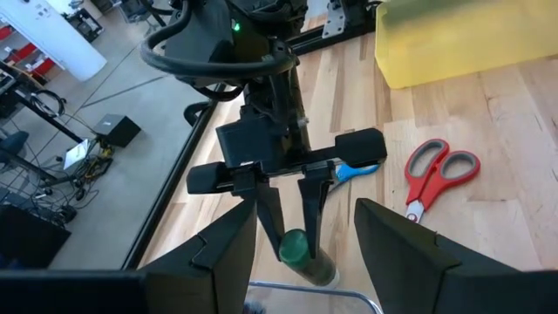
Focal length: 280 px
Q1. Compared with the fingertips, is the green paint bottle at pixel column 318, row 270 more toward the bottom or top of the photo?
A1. The green paint bottle at pixel column 318, row 270 is nearer the bottom of the photo than the fingertips.

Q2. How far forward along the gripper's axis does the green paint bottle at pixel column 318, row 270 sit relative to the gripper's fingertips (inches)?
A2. 4.8 in ahead.

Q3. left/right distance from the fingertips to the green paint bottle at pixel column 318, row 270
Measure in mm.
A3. About 25 mm right.

